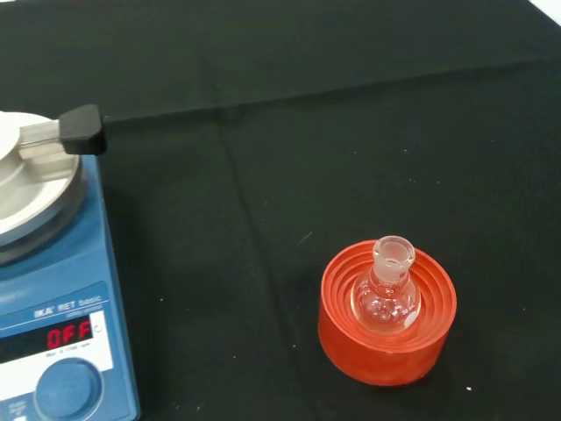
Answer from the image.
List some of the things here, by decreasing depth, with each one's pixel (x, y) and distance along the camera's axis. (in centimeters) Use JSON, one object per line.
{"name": "glass round-bottom flask", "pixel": [385, 298], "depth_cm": 36.0}
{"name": "red flask stand", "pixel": [365, 356], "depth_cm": 35.7}
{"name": "blue hotplate stirrer", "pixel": [65, 355], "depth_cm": 34.8}

